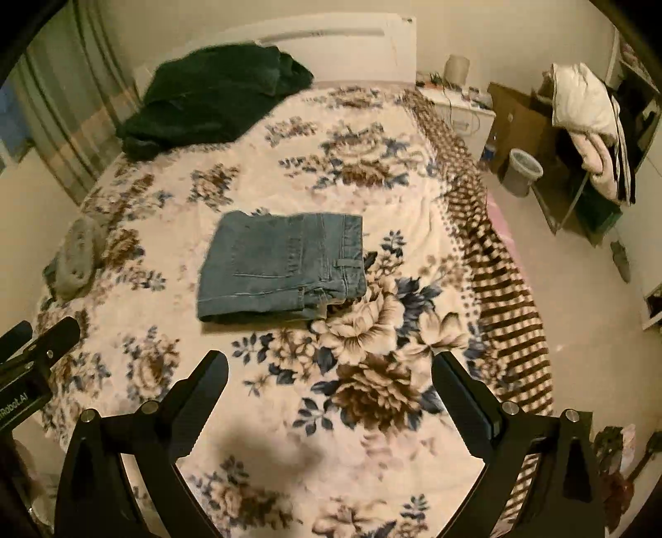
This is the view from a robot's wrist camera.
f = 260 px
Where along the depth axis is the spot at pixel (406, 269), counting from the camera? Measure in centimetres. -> 50.1 centimeters.
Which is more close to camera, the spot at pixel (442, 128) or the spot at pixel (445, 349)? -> The spot at pixel (445, 349).
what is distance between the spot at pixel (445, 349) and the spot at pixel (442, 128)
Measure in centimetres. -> 85.5 centimeters.
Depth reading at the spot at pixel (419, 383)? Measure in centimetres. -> 39.8 centimeters.
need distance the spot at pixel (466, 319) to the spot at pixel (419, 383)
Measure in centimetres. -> 15.6 centimeters.
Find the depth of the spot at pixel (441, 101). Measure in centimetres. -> 103.2 centimeters.
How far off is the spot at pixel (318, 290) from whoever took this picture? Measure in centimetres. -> 39.6 centimeters.
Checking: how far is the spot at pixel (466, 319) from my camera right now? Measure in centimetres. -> 44.0 centimeters.
